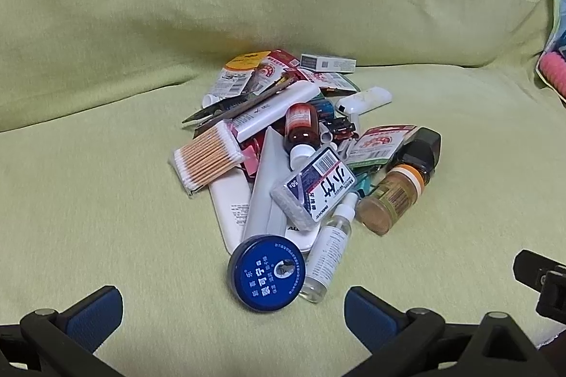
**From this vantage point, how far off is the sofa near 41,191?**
Approx. 42.5 cm.

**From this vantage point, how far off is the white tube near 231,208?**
Approx. 39.1 cm.

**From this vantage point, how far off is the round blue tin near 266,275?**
Approx. 30.6 cm.

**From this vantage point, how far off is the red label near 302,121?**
Approx. 43.0 cm.

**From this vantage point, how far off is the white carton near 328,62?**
Approx. 58.4 cm.

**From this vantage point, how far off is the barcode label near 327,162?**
Approx. 36.7 cm.

